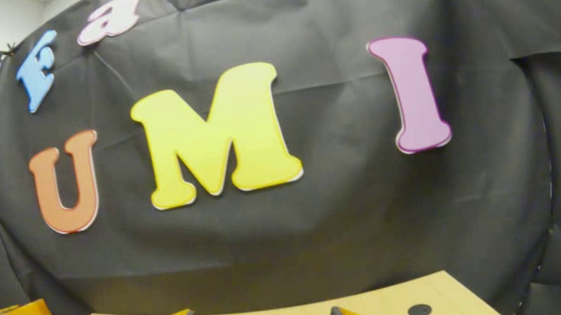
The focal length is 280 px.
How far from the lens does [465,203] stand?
0.59 m

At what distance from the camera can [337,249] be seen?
56.8 cm

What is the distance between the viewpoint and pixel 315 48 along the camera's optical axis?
1.959ft

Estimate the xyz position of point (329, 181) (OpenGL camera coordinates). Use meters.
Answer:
(0.102, -0.055, -0.556)

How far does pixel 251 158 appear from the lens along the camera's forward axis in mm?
559

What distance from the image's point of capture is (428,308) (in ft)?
1.43

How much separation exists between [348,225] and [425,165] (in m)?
0.25

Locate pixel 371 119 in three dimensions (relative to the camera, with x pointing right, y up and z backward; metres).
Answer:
(0.197, 0.100, -0.563)

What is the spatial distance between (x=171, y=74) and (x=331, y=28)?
1.355 feet

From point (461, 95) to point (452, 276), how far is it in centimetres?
56.3

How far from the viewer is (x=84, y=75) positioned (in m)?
0.60

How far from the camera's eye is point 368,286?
58.8 cm

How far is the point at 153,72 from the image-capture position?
590mm

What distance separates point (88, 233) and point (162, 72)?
0.52 meters

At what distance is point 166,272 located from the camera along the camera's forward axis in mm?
565

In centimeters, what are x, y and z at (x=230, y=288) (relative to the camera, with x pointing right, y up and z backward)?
(-12.1, -36.0, -57.5)

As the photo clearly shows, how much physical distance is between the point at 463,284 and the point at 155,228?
86.0 cm

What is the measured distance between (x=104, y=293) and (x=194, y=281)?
0.32m
